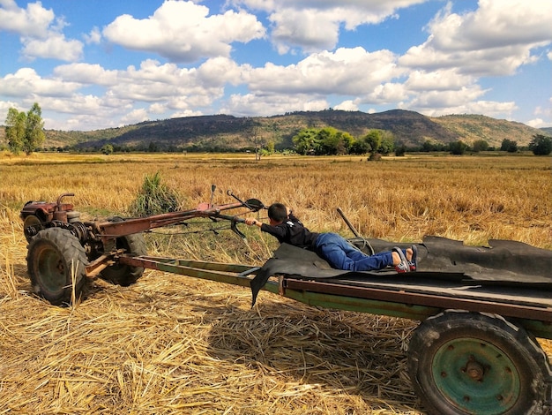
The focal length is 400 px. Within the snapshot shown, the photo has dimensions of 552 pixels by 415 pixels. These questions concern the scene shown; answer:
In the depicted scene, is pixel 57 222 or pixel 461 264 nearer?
pixel 461 264

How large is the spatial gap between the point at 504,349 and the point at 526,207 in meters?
11.8

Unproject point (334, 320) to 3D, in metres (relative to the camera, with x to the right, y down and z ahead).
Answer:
(0.68, 1.31, 4.68)

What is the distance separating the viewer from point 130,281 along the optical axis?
604 centimetres

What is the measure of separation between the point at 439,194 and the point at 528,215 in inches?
104

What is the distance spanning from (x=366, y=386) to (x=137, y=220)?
10.6ft

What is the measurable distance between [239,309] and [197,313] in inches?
20.4

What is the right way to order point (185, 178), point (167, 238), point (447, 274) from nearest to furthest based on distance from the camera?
point (447, 274), point (167, 238), point (185, 178)

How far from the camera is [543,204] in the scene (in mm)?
13055

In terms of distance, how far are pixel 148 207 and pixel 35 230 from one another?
5.70 metres

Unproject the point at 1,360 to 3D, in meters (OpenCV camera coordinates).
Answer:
(-2.68, 1.49, 3.96)

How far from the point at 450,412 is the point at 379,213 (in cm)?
860

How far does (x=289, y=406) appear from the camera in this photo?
321cm

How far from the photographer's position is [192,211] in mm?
4992

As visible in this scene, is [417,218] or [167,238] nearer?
[167,238]

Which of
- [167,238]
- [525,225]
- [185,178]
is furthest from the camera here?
[185,178]

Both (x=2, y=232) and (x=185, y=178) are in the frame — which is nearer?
(x=2, y=232)

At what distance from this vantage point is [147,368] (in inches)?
146

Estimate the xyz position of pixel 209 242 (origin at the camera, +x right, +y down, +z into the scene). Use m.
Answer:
(-1.36, 0.71, 8.27)

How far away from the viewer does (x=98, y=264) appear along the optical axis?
5.20m

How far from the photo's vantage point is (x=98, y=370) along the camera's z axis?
3.70 metres

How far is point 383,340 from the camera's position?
429 centimetres

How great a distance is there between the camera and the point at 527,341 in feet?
8.70
